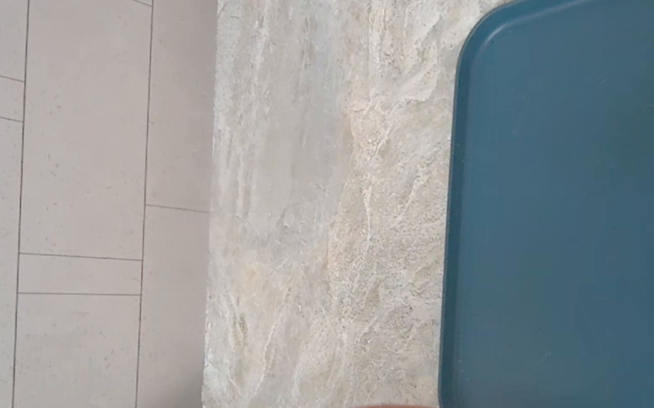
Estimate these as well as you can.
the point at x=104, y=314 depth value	25 in
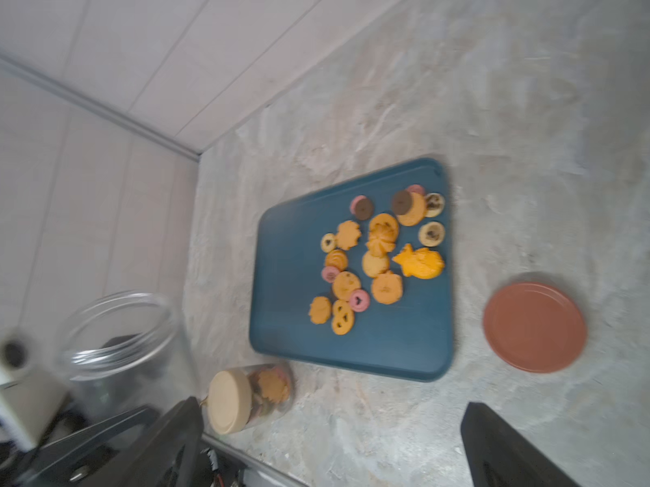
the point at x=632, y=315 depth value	9 in
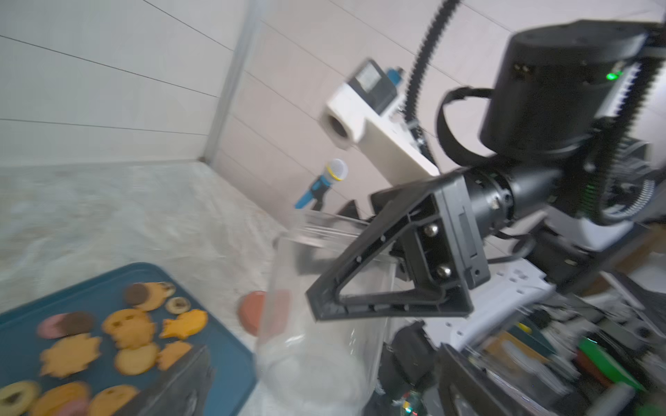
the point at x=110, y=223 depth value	16 in
